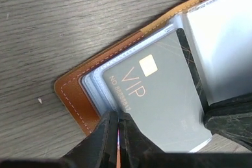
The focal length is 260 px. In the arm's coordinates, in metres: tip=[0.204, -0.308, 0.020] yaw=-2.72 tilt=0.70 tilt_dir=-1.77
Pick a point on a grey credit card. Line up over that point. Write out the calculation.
Grey credit card: pixel (158, 91)
Spot straight below the gripper: (110, 111)
Offset right in the picture ≈ 0.025 m
Offset up in the picture ≈ 0.013 m
Picture right, in the arm's axes = (cos(yaw), sin(yaw)) = (cos(-2.72), sin(-2.72)) = (-0.912, -0.409)
Picture up, in the arm's axes = (-sin(yaw), cos(yaw)) = (0.409, -0.912)
Move = offset right × picture right + offset up × picture up = 0.025 × (-0.912, -0.409) + 0.013 × (0.409, -0.912) = (-0.017, -0.022) m
Goal = tip + move = (0.204, -0.308) + (-0.017, -0.022) = (0.187, -0.330) m
Distance to move = √((-0.017)² + (-0.022)²) = 0.028 m
Lined up before the move (within 0.02 m)? 0.028 ≥ 0.02, so no
